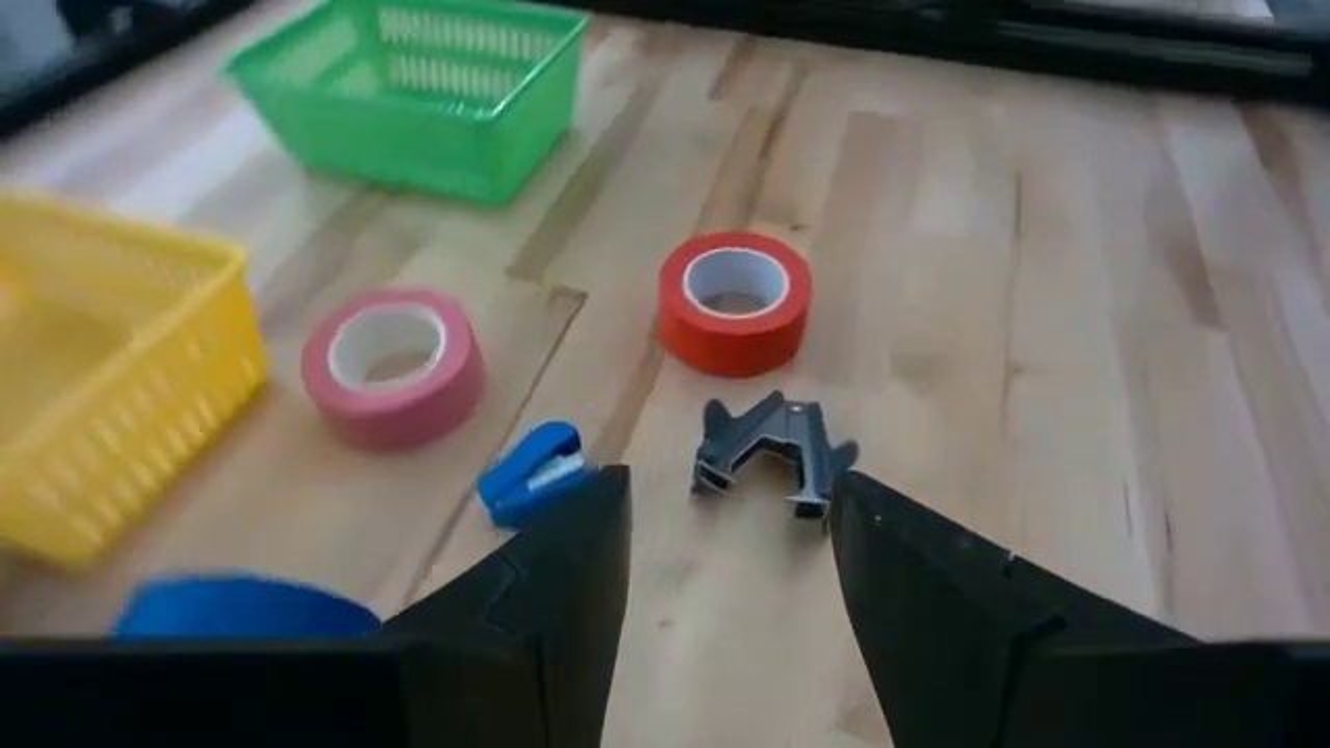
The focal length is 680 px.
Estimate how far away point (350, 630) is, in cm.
16.2
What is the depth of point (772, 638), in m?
0.201
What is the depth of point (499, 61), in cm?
38.0
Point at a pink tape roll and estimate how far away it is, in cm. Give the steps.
Position in the image: (395, 408)
Edges: (320, 406), (471, 331)
Span in the image = sqrt((471 - 320)^2 + (406 - 331)^2) = 169 px
Physical span: about 5.7 cm
Distance = focal length * physical span / span in the image = 680 * 5.7 / 169 = 22.9 cm
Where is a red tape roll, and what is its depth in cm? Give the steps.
Position in the image: (736, 262)
Edges: (659, 305), (809, 305)
Span in the image = 809 - 659 = 150 px
Physical span: about 5.7 cm
Distance = focal length * physical span / span in the image = 680 * 5.7 / 150 = 25.8 cm
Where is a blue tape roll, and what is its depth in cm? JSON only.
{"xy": [215, 605], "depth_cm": 14.8}
